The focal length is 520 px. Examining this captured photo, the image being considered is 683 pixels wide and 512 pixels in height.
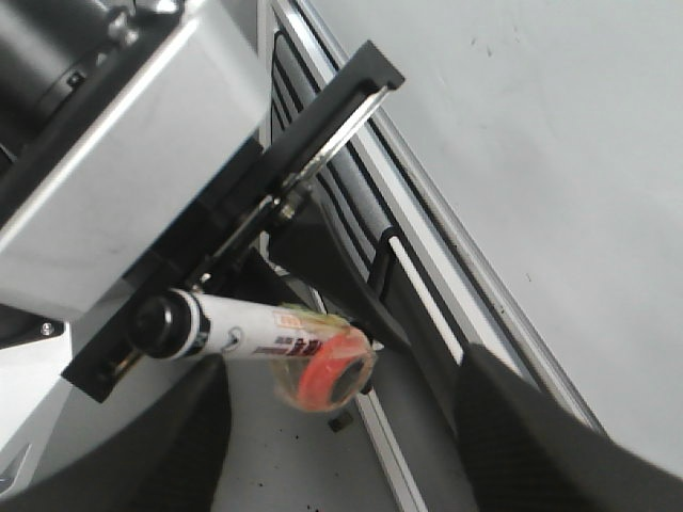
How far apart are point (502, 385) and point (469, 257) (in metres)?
0.295

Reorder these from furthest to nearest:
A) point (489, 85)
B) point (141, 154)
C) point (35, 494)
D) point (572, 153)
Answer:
point (489, 85), point (572, 153), point (141, 154), point (35, 494)

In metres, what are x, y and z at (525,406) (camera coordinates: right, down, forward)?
(0.029, 0.026, 0.085)

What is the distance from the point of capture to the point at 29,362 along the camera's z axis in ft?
1.247

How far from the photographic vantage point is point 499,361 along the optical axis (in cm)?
10.1

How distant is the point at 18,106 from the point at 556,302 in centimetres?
28.8

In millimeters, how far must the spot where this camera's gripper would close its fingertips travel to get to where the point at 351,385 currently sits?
42

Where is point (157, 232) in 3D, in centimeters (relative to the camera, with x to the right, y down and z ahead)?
(-3.7, -0.3, 10.2)

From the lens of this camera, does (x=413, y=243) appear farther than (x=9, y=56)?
Yes

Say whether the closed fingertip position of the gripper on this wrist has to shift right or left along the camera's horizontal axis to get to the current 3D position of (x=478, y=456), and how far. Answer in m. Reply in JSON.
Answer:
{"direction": "right", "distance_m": 0.025}

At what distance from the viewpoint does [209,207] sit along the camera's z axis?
6.01 inches

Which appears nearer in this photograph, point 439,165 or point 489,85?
point 489,85

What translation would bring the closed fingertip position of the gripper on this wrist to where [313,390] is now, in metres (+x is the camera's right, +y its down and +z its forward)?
(-0.010, 0.009, 0.028)

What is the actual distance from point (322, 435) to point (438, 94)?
0.871 metres

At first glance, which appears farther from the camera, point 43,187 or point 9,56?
point 9,56

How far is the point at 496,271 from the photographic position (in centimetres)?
36.2

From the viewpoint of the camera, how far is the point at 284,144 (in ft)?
0.528

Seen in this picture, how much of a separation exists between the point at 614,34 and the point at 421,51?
0.575ft

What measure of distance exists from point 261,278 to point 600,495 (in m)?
0.126

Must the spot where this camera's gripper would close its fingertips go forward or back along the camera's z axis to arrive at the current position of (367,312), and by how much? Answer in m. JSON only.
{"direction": "forward", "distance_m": 0.054}

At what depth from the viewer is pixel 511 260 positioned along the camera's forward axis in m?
0.346

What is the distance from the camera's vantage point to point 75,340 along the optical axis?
0.391 meters

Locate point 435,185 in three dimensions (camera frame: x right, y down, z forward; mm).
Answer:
(72, -48, 416)

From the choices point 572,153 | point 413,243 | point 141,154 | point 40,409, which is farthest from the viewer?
point 413,243

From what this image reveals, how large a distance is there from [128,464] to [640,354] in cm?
26.6

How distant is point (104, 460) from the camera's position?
7.2 centimetres

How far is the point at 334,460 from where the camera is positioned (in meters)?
1.058
